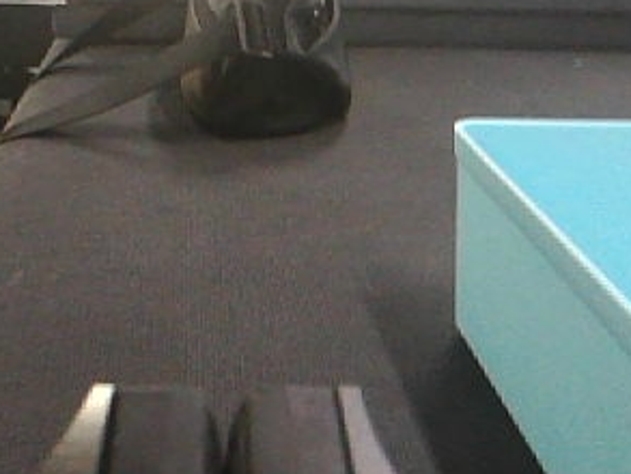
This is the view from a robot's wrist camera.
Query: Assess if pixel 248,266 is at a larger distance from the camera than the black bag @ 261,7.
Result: No
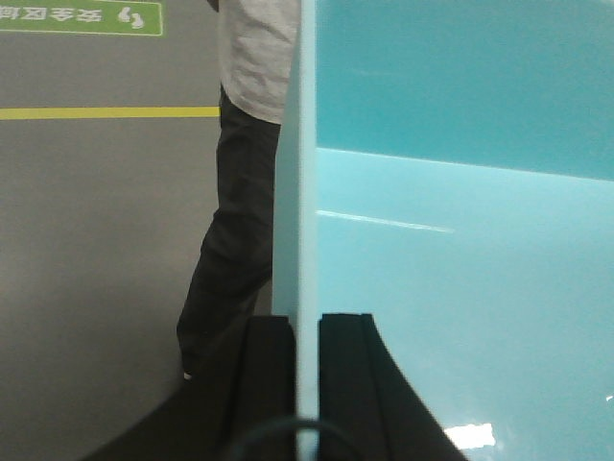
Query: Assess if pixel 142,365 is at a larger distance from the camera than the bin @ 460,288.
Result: Yes
